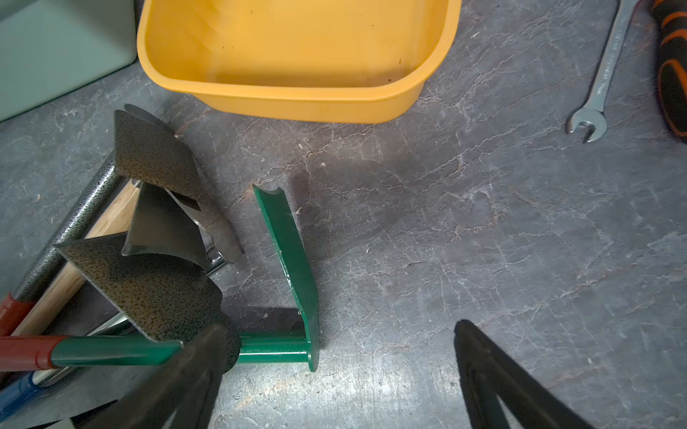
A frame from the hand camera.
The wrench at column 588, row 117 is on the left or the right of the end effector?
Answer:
right
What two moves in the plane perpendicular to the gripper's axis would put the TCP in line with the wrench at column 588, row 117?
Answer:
19.5 cm right, 6.3 cm up
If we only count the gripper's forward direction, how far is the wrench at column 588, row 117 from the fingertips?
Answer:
approx. 13.7 cm
